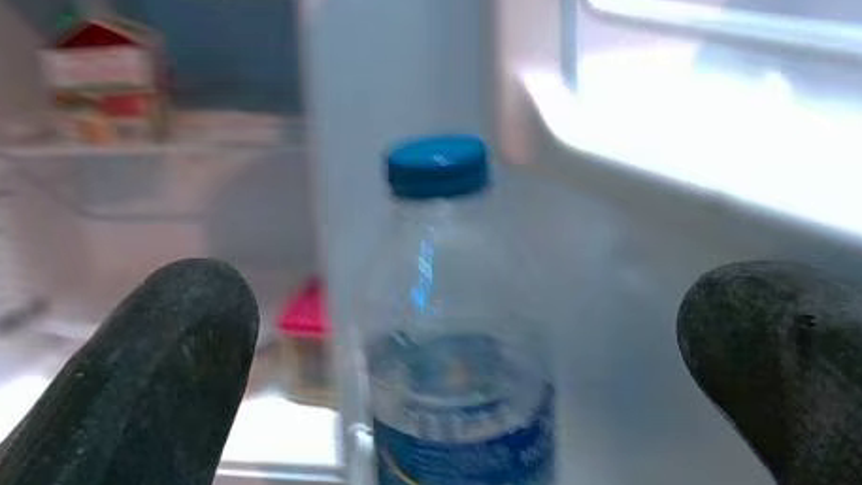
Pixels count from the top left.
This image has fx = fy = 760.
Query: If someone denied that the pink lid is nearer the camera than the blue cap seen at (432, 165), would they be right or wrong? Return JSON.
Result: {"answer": "right"}
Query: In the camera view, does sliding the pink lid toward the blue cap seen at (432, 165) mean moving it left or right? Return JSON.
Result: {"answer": "right"}
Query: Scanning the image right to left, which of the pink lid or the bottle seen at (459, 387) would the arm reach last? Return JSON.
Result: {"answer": "the pink lid"}
